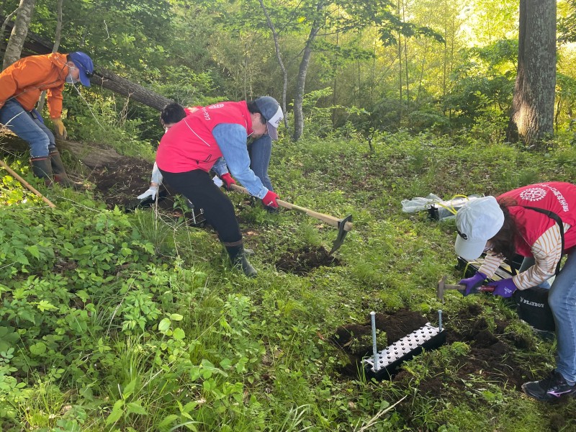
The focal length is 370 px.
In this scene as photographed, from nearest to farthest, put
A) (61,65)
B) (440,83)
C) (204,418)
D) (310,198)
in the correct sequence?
1. (204,418)
2. (61,65)
3. (310,198)
4. (440,83)

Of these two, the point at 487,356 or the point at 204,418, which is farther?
the point at 487,356

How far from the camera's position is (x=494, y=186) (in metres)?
6.00

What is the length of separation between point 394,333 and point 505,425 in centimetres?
92

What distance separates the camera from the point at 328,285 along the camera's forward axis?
3.59 m

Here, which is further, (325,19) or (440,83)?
(440,83)

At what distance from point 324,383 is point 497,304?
2.01 metres

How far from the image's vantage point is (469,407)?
2.40 metres

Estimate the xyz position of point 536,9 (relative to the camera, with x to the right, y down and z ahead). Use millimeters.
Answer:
(4540, -3776, 6848)

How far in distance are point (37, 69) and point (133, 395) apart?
404 centimetres

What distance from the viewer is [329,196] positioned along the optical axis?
5754mm

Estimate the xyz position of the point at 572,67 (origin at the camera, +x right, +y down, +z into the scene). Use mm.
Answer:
(10103, -5275, 13273)

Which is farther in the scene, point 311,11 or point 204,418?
point 311,11

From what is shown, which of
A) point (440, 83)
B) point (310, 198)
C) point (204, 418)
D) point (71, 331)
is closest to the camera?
point (204, 418)

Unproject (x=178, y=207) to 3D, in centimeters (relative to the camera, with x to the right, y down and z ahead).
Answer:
(-142, -12, 482)

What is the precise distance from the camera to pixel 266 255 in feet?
13.2

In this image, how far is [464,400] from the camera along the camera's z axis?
8.01ft

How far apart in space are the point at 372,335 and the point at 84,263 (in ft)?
7.02

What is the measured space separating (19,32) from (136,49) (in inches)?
80.4

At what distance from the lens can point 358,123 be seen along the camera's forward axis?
43.4ft

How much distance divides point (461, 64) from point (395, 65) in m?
3.19

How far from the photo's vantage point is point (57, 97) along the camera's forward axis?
4777 mm

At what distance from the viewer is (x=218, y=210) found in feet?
11.1
